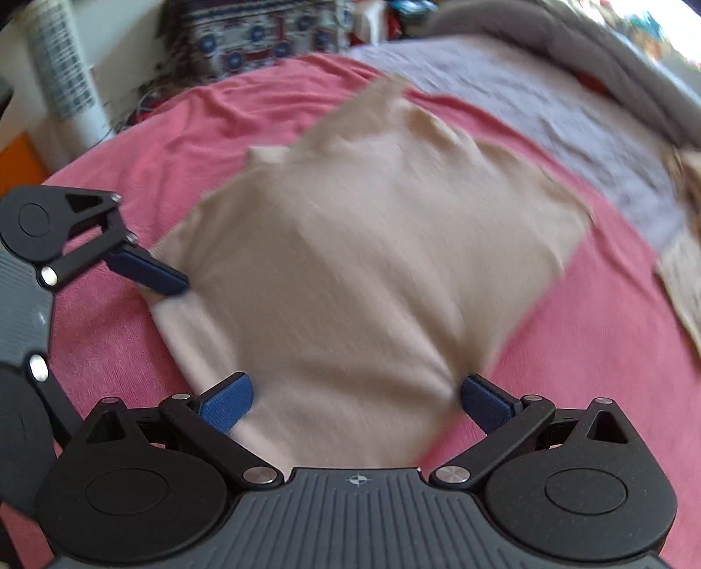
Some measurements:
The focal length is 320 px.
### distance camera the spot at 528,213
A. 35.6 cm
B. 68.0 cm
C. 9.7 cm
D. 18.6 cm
D. 18.6 cm

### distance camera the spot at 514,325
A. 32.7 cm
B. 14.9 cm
B. 14.9 cm

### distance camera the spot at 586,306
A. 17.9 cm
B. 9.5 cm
A. 17.9 cm

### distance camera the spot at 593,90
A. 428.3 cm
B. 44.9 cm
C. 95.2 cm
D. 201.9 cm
B. 44.9 cm

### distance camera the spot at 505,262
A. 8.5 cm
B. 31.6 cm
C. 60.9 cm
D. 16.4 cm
D. 16.4 cm

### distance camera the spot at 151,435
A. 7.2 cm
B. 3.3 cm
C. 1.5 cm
A. 7.2 cm

